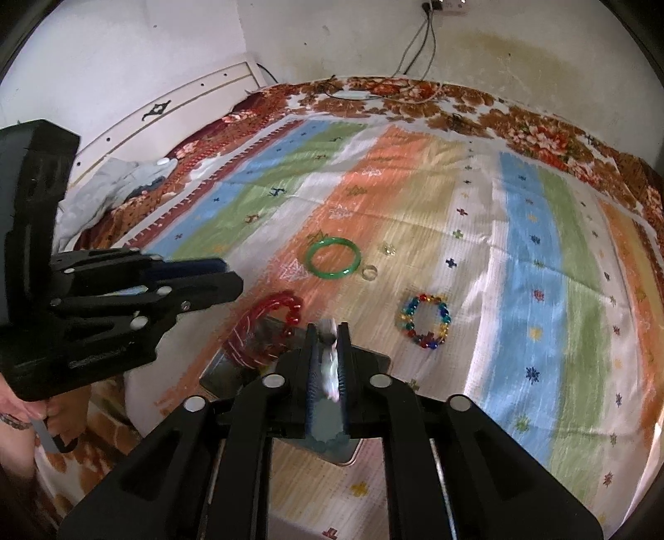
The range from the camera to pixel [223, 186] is 53 cm.
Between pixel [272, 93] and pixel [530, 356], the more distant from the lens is pixel [272, 93].
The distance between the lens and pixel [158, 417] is 21 cm.
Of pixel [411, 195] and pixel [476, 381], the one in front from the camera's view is pixel [476, 381].
